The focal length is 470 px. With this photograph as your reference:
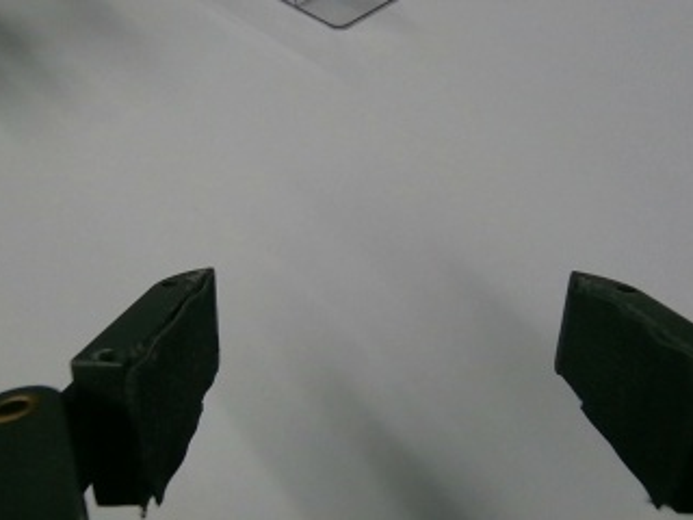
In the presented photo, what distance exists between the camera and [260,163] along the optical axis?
0.238 metres

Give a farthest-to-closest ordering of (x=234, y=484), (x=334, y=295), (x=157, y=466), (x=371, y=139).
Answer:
(x=371, y=139), (x=334, y=295), (x=234, y=484), (x=157, y=466)

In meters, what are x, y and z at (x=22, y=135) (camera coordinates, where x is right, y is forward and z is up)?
(-0.186, 0.266, 0.071)

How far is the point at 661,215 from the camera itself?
203 mm

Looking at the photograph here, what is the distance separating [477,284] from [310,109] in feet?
0.448

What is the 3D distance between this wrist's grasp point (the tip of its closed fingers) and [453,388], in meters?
0.074

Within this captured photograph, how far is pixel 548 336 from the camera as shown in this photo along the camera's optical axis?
6.91 inches

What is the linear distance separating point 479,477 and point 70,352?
6.30 inches

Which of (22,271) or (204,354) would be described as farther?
(22,271)

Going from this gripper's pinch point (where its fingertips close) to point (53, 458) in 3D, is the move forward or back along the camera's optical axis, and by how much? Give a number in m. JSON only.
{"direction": "back", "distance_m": 0.059}

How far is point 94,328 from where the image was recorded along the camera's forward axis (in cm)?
19.1

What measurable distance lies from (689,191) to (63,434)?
24.6 cm

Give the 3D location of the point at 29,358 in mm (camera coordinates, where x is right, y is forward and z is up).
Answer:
(-127, 186, -39)

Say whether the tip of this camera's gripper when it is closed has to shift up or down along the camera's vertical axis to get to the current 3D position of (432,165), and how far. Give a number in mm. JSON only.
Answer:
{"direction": "up", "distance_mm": 52}

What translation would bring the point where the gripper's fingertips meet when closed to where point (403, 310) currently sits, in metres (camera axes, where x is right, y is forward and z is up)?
(0.015, 0.073, -0.014)

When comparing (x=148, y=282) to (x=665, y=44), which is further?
(x=665, y=44)

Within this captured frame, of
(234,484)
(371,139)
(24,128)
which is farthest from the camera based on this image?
(24,128)

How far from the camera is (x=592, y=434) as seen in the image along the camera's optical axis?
155mm

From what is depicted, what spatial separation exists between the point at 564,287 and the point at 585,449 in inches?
2.43

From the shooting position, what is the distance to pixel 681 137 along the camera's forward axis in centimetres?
22.8

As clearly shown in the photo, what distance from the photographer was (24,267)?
212 mm

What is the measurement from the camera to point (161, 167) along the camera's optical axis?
0.241 m

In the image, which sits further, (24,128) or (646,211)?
(24,128)

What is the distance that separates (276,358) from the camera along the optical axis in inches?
7.03

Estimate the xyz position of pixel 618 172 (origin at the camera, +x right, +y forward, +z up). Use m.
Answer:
(0.126, 0.218, 0.041)

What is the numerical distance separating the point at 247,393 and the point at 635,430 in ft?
0.417

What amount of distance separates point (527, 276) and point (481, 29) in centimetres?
18.0
